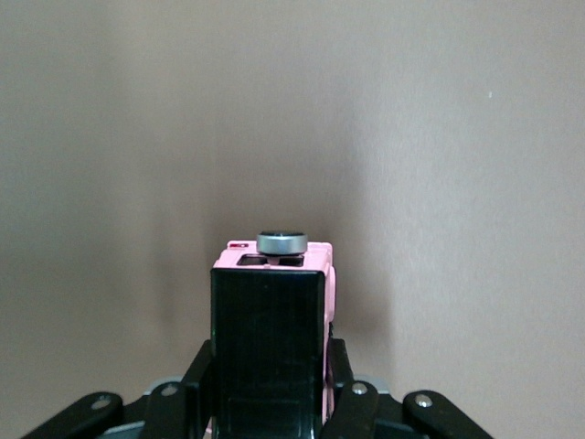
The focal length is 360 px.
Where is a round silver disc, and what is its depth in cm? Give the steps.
Pixel: (279, 242)
Opposite edges: (257, 242), (307, 242)
Span in pixels = 307 - 257 = 50 px
Real span ≈ 1.9 cm
Distance = focal length · real span / span in pixels = 360 · 1.9 / 50 = 13.7 cm
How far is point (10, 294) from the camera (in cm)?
19.4
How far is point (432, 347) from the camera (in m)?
0.172
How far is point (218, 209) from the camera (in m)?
0.179
